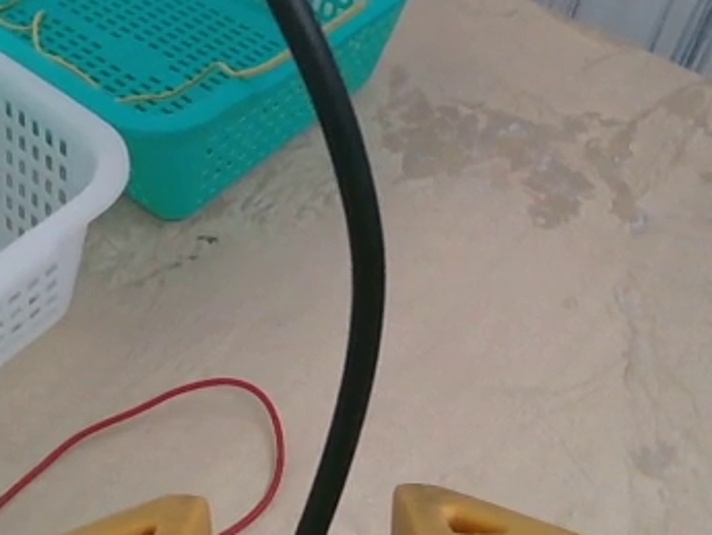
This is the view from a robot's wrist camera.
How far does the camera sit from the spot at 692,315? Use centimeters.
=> 45.5 cm.
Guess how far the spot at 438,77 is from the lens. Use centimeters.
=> 57.5 cm.
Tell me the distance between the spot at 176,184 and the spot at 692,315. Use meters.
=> 0.288 m.
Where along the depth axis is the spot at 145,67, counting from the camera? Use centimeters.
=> 54.6 cm.
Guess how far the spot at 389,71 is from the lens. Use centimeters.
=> 57.4 cm.
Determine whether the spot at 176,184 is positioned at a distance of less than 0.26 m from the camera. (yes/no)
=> No.
